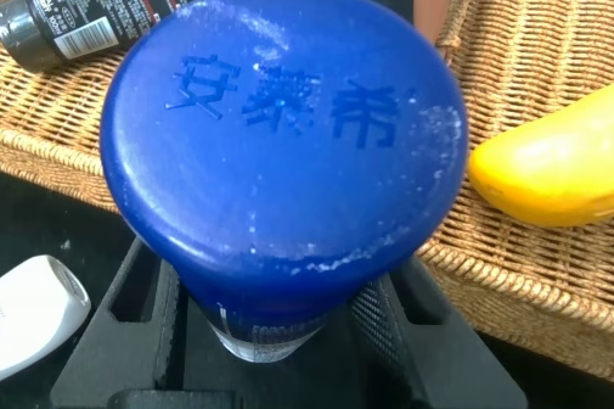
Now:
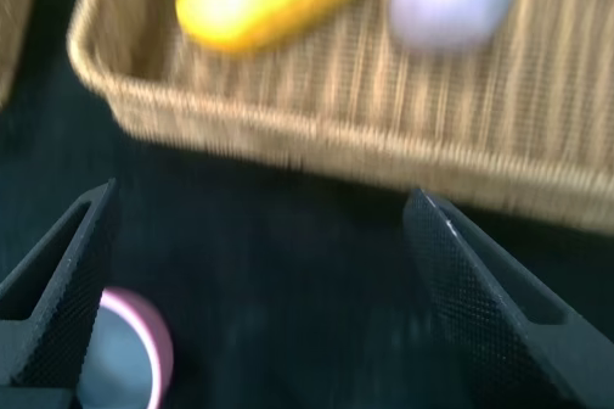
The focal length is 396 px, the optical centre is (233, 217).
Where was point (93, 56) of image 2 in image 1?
hidden
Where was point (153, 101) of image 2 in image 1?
[502, 286]
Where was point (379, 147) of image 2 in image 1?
out of view
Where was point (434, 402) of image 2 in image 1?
out of view
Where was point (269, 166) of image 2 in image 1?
[572, 372]
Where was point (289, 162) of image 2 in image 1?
[609, 375]
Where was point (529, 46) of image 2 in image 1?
out of view
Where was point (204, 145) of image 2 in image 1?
[479, 325]
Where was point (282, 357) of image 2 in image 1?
out of view
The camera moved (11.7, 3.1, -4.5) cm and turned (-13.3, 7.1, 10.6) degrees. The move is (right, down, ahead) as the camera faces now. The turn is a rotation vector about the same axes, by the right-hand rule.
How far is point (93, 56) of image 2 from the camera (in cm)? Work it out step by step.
In image 1: hidden, so can't triangulate
Depth by eye: about 20.4 cm
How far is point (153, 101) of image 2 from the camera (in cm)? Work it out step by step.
In image 1: (502, 286)
Lens distortion: small
Corrected for the turn = (502, 286) rotated by (13.3, -7.1, -10.6) degrees = (435, 150)
Shift in x = 435 - 153 = 282 px
Pixels from centre = 435 - 233 = 202 px
Depth = (focal length * move right - pixels from centre * move ahead) / shift = (396 * 11.7 - 202 * (-4.5)) / 282 = (4633.2 - (-909)) / 282 = 5542.2 / 282 = 19.7 cm
